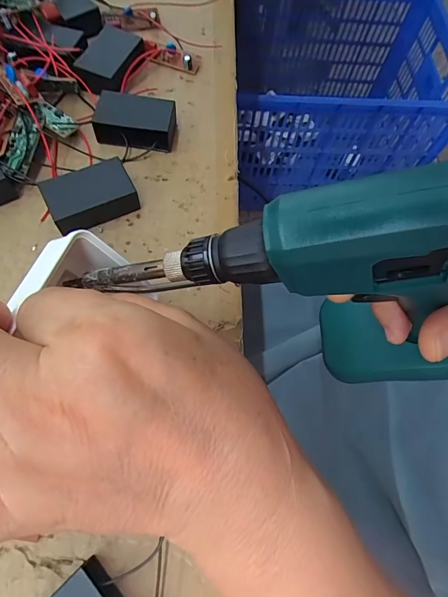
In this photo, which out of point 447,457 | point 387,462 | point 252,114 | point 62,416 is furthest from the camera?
point 252,114

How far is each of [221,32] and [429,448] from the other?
36.2cm

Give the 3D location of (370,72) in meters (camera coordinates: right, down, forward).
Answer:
(0.519, -0.800, 1.288)

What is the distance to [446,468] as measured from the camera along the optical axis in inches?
10.24

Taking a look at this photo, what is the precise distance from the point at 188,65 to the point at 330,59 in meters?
1.240

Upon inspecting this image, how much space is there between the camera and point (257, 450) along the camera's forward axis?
0.114 m

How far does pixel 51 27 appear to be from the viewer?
0.257 metres

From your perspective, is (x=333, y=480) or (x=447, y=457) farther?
(x=333, y=480)

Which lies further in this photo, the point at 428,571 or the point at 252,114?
the point at 252,114

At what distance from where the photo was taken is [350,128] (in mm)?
892

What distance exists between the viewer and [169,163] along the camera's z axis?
239 mm

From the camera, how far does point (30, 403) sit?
9.4 cm

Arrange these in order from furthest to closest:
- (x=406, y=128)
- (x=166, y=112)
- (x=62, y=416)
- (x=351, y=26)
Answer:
(x=351, y=26)
(x=406, y=128)
(x=166, y=112)
(x=62, y=416)

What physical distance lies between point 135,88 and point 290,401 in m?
0.290

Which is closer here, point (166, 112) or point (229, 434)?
point (229, 434)

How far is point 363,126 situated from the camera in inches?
35.03

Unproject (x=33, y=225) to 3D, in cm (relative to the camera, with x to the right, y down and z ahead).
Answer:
(-11.2, -4.3, 21.4)

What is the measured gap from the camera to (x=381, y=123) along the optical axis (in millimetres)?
879

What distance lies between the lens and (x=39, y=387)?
0.095 meters

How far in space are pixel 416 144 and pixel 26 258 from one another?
3.465 ft

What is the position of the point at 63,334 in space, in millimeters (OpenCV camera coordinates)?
(-45, 10, 102)

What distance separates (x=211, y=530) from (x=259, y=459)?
27 mm

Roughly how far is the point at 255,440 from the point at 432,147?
1.111m
